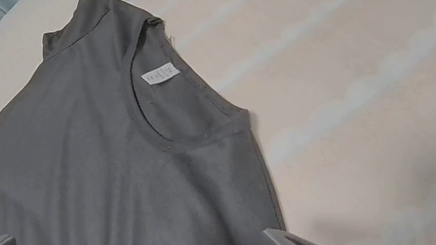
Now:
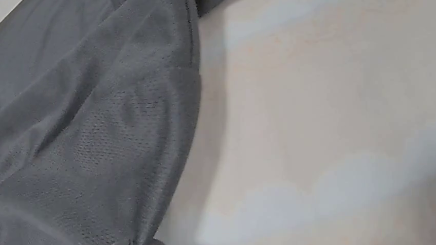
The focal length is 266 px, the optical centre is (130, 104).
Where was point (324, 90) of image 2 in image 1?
[325, 208]
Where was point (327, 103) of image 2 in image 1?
[328, 217]
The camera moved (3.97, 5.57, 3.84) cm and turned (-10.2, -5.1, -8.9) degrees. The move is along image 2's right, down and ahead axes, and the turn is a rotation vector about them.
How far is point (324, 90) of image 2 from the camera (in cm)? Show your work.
In image 1: (325, 208)
Lens distortion: too large to triangulate
Depth ≈ 7.9 cm
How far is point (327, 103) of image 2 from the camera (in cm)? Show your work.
In image 1: (328, 217)
Lens distortion: too large to triangulate
Depth ≈ 7.6 cm
